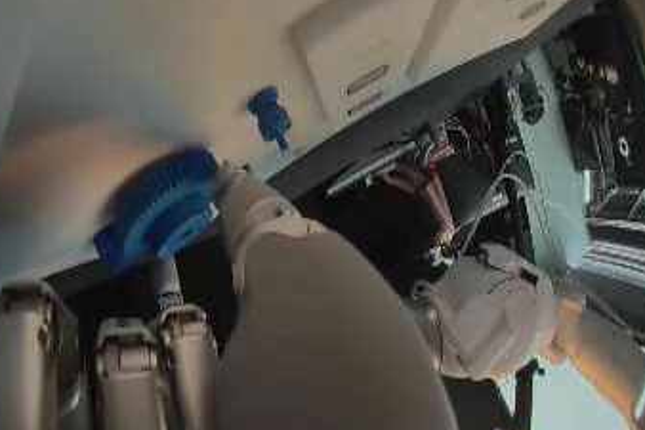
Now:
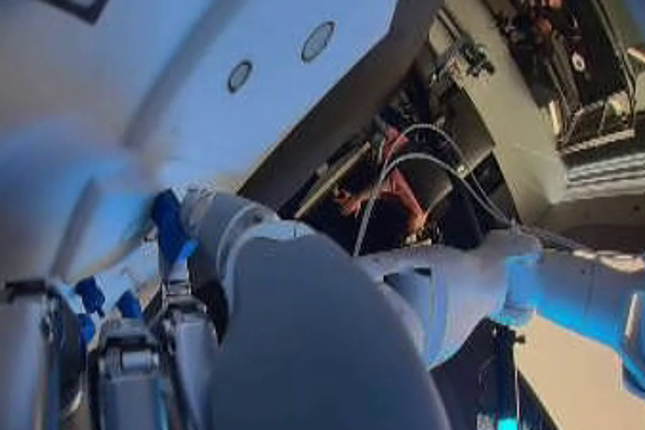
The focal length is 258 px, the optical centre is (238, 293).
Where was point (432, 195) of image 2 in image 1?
[466, 213]
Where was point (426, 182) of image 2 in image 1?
[463, 198]
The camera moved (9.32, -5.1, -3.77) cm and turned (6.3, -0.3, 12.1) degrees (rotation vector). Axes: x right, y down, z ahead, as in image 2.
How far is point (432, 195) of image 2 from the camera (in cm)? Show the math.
Same point in image 1: (466, 213)
Lens distortion: too large to triangulate
Estimated depth ≈ 113.9 cm
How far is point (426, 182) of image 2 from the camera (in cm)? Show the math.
Same point in image 1: (463, 198)
Lens distortion: too large to triangulate
Estimated depth ≈ 114.2 cm
